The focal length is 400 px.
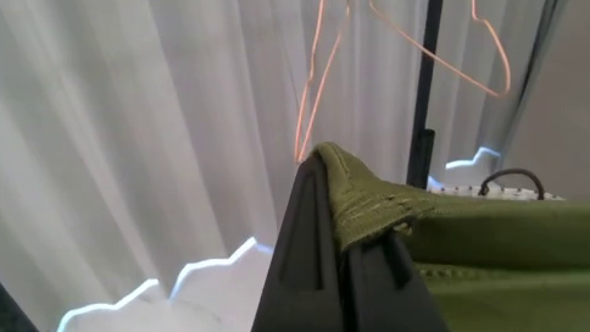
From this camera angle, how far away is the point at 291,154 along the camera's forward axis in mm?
1348

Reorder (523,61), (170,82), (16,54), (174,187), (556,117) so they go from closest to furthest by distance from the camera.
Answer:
(16,54) → (170,82) → (174,187) → (556,117) → (523,61)

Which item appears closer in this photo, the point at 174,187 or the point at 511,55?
the point at 174,187

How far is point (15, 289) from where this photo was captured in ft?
3.730

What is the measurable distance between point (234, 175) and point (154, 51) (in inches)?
18.56

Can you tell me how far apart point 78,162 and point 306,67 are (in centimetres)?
69.4

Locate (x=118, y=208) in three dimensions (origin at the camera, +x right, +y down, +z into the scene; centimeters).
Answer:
(-51.7, 12.4, 115.8)

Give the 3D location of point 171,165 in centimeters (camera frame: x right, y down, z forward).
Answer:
(-37.2, -0.1, 119.5)

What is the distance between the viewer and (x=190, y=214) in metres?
1.320

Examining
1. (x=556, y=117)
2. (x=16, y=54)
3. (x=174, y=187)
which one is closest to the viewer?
(x=16, y=54)

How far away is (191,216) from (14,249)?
20.06 inches

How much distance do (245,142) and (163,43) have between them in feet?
1.257

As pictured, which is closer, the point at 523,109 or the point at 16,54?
the point at 16,54

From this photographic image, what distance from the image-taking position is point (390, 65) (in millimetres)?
1357

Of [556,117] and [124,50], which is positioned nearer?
[124,50]

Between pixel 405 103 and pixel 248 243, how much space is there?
0.783m

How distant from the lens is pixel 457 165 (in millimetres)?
1811

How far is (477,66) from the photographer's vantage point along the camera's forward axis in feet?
5.014

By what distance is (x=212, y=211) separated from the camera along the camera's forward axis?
1332 millimetres

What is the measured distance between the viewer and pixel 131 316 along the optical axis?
1.305 metres

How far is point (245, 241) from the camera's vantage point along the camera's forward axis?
1.499 metres

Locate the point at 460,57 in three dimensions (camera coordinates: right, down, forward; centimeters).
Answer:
(60.0, -39.1, 143.8)

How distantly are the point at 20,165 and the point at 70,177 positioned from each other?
0.390 ft
